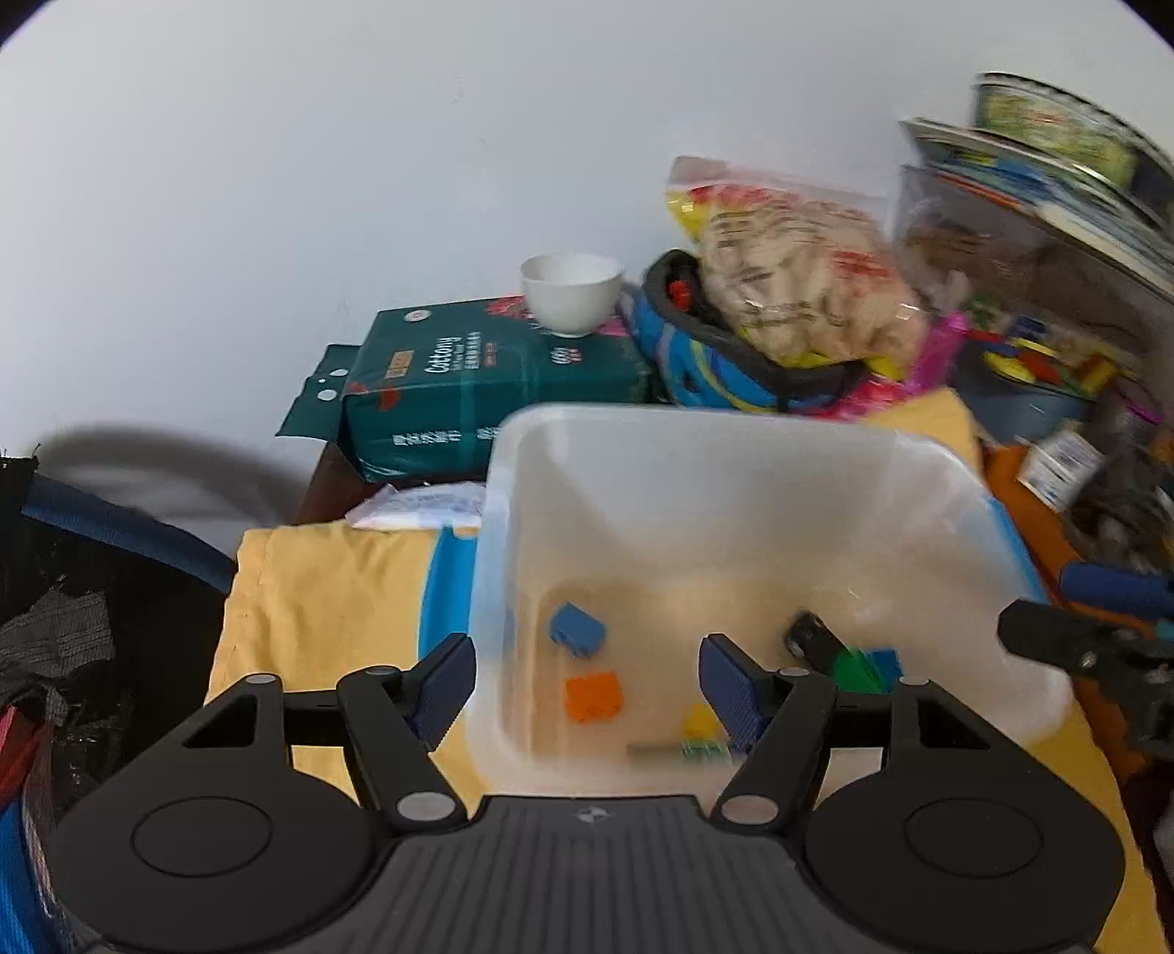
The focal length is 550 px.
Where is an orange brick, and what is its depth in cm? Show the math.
Location: (593, 696)
Edges: (564, 702), (622, 694)
Span in the image = sqrt((622 - 564)^2 + (702 - 694)^2) = 59 px
Actual span ≈ 3.5 cm
Distance from the camera = focal length * actual span / span in the image = 550 * 3.5 / 59 = 32.6 cm
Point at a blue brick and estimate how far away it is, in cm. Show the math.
Location: (577, 628)
Edges: (553, 615), (600, 648)
Span in the image = sqrt((600 - 553)^2 + (648 - 615)^2) = 57 px
Actual span ≈ 3.6 cm
Distance from the camera = focal length * actual span / span in the image = 550 * 3.6 / 57 = 34.7 cm
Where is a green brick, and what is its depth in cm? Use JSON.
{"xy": [852, 668], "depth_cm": 30.7}
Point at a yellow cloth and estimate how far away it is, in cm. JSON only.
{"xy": [331, 588], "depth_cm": 34.2}
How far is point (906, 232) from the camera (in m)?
0.511
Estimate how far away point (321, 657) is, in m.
0.309
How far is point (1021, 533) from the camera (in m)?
0.385
